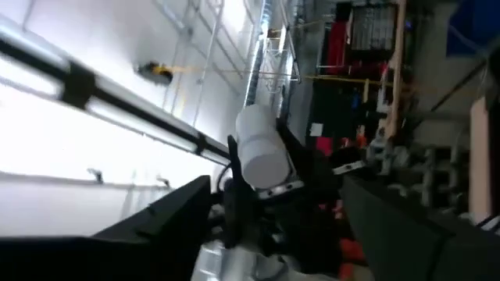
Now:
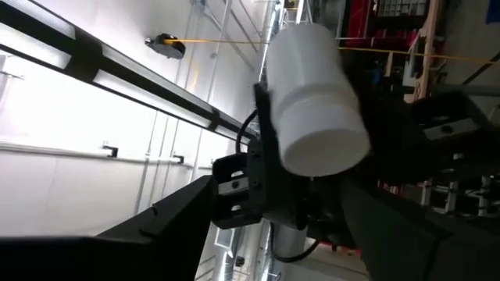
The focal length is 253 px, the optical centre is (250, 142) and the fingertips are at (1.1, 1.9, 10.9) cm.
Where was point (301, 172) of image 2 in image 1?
[253, 182]
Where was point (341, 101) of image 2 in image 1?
[274, 143]
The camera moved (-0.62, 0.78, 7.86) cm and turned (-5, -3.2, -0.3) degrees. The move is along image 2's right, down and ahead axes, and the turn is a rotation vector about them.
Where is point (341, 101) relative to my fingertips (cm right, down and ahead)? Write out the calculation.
Same point in image 1: (274, 143)
Lens distortion: small
With the camera's turn undone = (274, 143) rotated by (5, 3.2, 0.3) degrees = (289, 121)
Shift in x = 289 - 341 = -52 px
Pixels from centre = 289 - 250 = 39 px
Depth = (focal length * move right - pixels from centre * move ahead) / shift = (253 * (-0.62) - 39 * 7.86) / (-52) = (-156.86 - 306.54) / (-52) = -463.4 / (-52) = 8.9 cm
Right of the camera = (x - centre x) * depth / focal length = (341 - 250) * 8.9 / 253 = 3.2 cm
Down from the camera = (y - centre y) * depth / focal length = (101 - 142) * 8.9 / 253 = -1.4 cm
Offset = (right, down, depth) - fingertips = (3.2, -1.4, 8.9) - (1.1, 1.9, 10.9) = (2.1, -3.3, -2.0) cm
If I closed now, would that point be between the fingertips? no
